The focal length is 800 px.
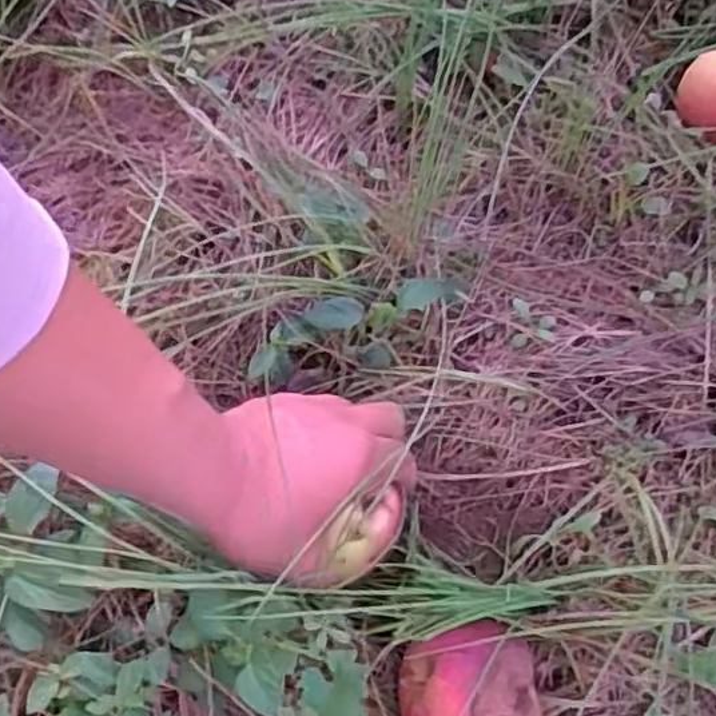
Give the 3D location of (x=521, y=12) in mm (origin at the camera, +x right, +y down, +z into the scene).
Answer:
(119, -251, 591)

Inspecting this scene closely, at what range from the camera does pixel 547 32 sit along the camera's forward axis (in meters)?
0.597

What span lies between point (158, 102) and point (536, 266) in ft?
1.076

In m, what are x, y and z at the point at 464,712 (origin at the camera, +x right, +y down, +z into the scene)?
(0.055, 0.185, 0.413)

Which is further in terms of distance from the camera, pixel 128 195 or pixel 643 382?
pixel 128 195

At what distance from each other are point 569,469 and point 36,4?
559 mm

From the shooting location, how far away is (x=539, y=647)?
486 millimetres

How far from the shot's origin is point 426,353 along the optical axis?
0.537m

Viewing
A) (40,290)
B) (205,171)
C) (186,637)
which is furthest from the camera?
(205,171)

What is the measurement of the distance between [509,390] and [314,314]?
135 millimetres

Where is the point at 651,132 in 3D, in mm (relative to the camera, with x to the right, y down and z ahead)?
(200, -153, 552)

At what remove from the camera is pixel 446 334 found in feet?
1.749

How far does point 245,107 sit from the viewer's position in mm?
637

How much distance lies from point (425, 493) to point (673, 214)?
26.2 centimetres

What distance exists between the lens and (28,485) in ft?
1.482

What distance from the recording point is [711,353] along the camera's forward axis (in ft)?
1.730

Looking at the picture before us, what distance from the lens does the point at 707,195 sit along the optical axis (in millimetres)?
556

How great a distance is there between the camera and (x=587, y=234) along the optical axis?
22.88 inches

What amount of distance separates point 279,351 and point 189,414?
0.720 ft

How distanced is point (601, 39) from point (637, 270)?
17.6 cm

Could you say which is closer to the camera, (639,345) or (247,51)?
(639,345)

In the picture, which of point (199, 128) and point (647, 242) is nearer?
point (647, 242)

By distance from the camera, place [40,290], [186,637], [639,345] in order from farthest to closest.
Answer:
[639,345], [186,637], [40,290]
